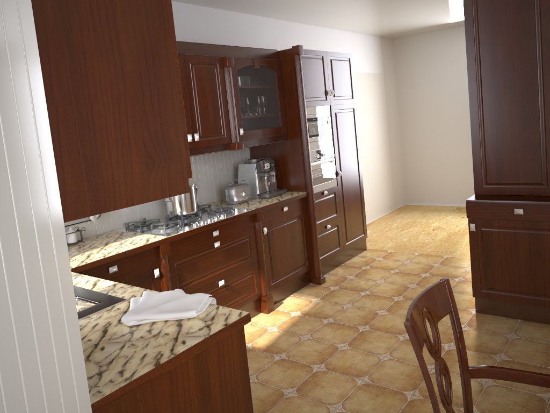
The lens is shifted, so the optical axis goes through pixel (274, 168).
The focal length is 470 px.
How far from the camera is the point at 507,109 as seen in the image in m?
3.06

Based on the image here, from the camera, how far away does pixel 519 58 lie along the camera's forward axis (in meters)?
2.98

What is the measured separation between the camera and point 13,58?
36.2 inches

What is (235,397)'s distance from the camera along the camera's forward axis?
5.07ft

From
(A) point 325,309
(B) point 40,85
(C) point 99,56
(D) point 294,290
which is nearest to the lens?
(B) point 40,85

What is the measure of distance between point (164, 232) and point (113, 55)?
75.8 inches

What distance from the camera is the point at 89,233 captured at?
313 cm

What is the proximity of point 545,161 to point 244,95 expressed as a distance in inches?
83.2

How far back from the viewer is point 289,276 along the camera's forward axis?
3880 millimetres

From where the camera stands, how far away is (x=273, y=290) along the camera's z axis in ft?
12.3

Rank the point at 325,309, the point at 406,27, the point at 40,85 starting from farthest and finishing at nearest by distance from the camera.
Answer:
the point at 406,27, the point at 325,309, the point at 40,85

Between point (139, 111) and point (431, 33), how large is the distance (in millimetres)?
6122

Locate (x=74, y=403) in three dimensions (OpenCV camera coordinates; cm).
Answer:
(-43, 50, 102)

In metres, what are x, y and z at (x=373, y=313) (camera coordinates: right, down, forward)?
(0.71, 1.04, 3.41)

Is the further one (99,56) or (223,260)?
(223,260)

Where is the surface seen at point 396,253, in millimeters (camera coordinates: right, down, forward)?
(1219, 851, 4757)

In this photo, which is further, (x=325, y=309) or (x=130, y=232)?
(x=325, y=309)

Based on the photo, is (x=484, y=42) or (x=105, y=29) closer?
(x=105, y=29)

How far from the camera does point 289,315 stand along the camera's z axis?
139 inches

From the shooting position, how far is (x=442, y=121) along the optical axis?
21.9 feet

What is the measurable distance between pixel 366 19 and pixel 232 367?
4513mm

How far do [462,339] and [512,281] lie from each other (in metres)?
1.96

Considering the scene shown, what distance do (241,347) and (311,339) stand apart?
5.47 ft
